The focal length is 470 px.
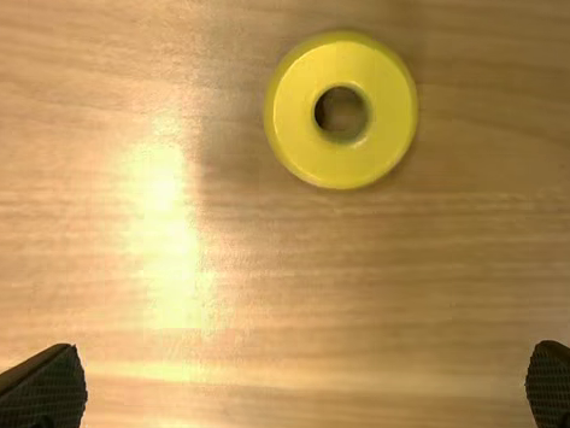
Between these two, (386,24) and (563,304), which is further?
(563,304)

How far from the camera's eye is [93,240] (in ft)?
0.575

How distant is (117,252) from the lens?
6.95 inches

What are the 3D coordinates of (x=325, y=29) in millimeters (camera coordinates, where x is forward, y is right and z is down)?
(152, 13, -60)

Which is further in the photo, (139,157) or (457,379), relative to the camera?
(457,379)

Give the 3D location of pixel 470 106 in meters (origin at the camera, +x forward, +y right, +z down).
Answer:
(0.159, 0.064, -0.037)

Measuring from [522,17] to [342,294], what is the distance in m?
0.114

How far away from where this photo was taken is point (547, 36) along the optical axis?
0.151 meters

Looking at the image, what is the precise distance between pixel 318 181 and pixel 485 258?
75 millimetres

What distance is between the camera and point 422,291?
0.179 m

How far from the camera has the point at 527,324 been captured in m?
0.183

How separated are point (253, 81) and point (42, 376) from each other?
112mm

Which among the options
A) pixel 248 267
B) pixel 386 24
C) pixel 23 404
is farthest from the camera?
pixel 248 267

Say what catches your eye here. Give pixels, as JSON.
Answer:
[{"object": "yellow ring", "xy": [294, 115]}]

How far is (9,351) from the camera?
190mm

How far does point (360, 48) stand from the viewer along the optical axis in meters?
0.135

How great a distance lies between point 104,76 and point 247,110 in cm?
4.9

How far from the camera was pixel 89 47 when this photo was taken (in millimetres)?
155
